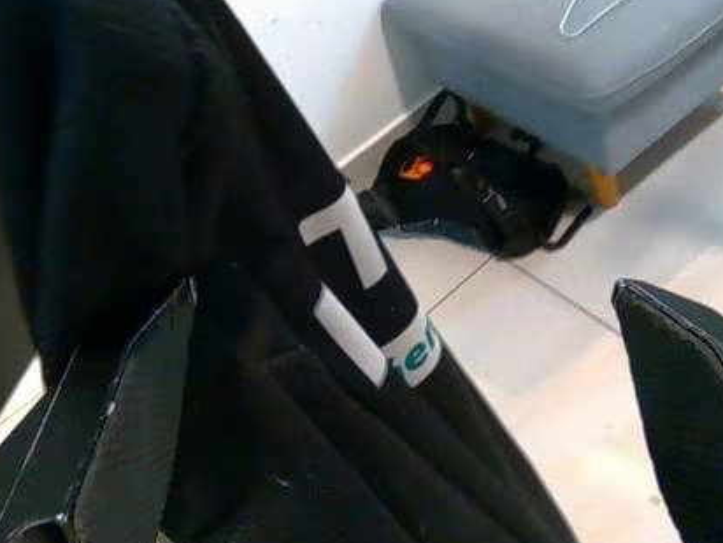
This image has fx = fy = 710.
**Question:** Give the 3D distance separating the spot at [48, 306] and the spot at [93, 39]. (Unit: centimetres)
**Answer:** roughly 3.4 cm

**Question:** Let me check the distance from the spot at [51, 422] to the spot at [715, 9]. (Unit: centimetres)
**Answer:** They're about 104.5 cm apart.

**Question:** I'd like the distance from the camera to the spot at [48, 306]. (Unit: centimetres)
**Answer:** Roughly 9.1 cm from the viewpoint.

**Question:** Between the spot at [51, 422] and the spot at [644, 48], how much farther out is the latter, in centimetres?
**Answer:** Estimated 84.6 cm.

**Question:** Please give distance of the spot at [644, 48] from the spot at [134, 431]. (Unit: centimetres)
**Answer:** About 98.2 cm apart.

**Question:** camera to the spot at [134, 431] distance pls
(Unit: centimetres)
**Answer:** The depth is 8.1 cm.

